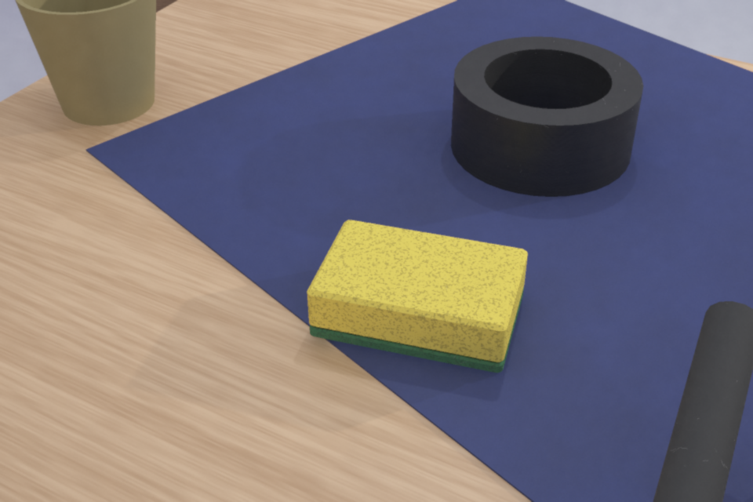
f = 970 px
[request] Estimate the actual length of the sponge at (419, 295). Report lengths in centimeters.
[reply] about 9.7 centimeters
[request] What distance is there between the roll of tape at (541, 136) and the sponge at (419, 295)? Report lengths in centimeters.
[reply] about 14.3 centimeters
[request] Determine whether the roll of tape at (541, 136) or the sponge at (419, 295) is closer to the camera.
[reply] the sponge
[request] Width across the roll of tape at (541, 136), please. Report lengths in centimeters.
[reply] about 10.7 centimeters
